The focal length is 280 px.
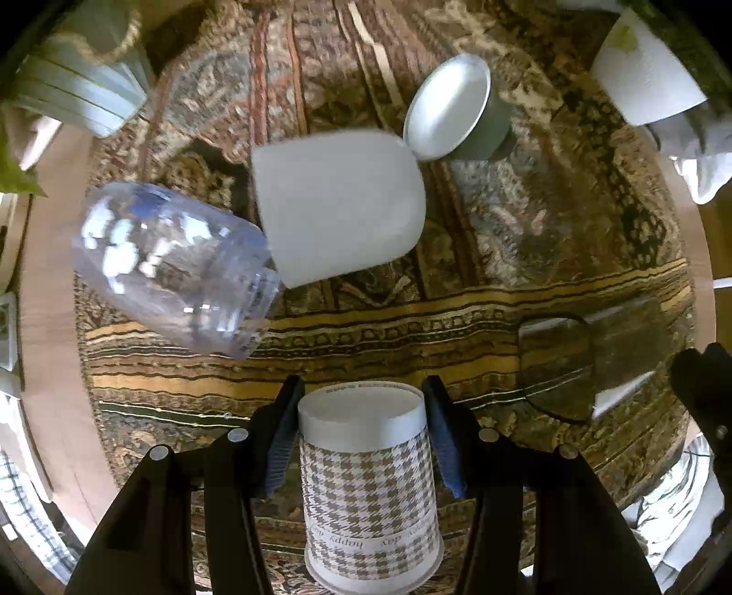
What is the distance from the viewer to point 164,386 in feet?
0.485

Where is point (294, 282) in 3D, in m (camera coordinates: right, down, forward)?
(-0.028, -0.011, 0.113)

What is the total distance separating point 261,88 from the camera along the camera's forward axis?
16.0 cm

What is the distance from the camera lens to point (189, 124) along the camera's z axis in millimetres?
157

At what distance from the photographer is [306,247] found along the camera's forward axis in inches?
3.93

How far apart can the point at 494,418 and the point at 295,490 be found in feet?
0.433

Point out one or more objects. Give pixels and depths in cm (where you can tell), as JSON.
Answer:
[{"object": "patterned cloth", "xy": [503, 256], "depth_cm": 15.7}, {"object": "frosted white cup", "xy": [338, 206], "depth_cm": 9.7}, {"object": "clear plastic cup", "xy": [174, 270]}, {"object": "houndstooth paper cup", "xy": [368, 485], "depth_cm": 8.1}, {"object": "grey-green cup", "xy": [452, 109], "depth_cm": 12.2}]

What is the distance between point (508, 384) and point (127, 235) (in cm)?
21.4

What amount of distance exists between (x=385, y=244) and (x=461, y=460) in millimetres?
85

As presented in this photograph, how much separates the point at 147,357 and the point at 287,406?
0.130 metres

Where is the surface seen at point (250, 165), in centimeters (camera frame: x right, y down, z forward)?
(-7.3, -9.4, 15.7)

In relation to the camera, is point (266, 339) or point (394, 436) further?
point (266, 339)

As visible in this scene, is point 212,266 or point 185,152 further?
point 185,152

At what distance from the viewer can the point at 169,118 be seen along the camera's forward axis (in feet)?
0.517

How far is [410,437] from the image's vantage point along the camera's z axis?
8.9 cm

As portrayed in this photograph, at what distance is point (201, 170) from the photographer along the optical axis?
156 mm

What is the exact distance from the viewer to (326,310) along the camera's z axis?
15.3 centimetres
